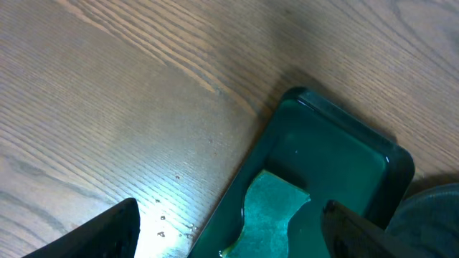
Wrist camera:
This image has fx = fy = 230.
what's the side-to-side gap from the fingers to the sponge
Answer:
right: 5.2 centimeters
